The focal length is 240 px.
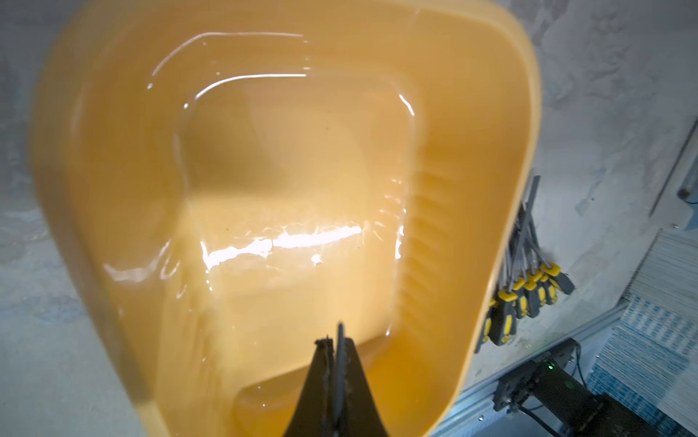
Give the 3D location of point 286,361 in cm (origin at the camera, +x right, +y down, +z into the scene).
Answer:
(-4.0, 10.3, 18.1)

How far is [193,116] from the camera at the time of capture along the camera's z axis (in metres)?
0.110

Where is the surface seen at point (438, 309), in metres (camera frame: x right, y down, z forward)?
(0.068, 0.062, 0.166)

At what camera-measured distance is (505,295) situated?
26.6 cm

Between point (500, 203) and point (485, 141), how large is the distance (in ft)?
0.096

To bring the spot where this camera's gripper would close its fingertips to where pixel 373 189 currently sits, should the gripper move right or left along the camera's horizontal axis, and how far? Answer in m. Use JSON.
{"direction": "right", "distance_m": 0.022}

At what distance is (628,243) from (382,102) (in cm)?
53.2

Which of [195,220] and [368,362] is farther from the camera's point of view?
[368,362]

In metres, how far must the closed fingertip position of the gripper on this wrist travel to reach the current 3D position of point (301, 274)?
0.072

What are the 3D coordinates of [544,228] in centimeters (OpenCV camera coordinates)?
(23.3, 1.7, 27.7)

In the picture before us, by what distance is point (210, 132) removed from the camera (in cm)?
11.5

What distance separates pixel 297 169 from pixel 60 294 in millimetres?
126

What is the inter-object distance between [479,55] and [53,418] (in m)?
0.274

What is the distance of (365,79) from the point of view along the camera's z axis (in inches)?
5.31

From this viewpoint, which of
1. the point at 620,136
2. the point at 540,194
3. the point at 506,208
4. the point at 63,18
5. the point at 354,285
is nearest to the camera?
the point at 63,18

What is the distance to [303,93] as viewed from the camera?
125 mm

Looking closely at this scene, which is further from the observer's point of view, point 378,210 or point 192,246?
point 378,210

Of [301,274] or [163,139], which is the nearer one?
[163,139]

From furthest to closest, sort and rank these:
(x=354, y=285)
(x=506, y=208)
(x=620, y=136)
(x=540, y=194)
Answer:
(x=620, y=136)
(x=540, y=194)
(x=354, y=285)
(x=506, y=208)

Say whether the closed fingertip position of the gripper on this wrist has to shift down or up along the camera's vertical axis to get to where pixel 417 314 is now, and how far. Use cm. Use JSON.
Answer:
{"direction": "down", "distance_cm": 2.1}

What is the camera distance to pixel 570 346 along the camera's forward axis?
1.462ft

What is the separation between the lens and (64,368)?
0.128 metres

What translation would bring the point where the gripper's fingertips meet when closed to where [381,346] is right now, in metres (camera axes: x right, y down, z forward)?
(0.036, 0.057, 0.115)

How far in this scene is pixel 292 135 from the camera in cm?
13.0

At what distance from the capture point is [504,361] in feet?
1.221

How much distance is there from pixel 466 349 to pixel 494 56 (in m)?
0.148
